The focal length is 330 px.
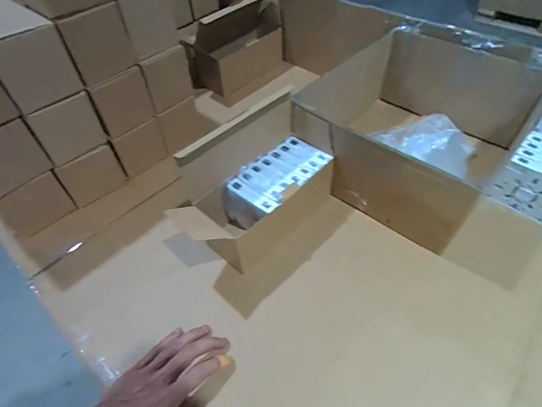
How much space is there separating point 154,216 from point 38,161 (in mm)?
189

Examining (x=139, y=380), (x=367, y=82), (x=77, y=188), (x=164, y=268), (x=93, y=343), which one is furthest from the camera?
(x=367, y=82)

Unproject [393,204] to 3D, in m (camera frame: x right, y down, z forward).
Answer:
(0.191, 0.001, 0.516)

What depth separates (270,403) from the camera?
40.7 centimetres

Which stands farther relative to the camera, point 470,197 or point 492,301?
point 492,301

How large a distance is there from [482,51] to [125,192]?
715 millimetres

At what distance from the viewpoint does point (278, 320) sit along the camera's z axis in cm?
45.2

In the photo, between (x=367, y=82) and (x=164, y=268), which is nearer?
(x=164, y=268)

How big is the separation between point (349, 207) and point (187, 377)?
0.357 metres

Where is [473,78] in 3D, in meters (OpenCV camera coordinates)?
(0.397, -0.246, 0.653)

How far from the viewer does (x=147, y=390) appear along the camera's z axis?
36.6cm

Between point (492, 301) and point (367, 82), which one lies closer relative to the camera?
point (492, 301)

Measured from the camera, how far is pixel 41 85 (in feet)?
1.414

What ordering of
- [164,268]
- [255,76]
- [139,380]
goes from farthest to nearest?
[255,76] > [164,268] > [139,380]

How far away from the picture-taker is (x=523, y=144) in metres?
0.534

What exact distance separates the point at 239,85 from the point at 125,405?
0.768m

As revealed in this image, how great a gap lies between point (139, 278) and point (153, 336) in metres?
0.095

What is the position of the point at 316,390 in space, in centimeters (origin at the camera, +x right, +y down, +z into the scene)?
(5.7, 23.2, 41.4)

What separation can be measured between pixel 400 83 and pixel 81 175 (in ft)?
2.181

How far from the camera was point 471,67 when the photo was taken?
64.4 cm

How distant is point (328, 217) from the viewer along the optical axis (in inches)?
22.35

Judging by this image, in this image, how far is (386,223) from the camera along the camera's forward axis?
1.760ft

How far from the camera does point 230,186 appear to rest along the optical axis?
0.496 m
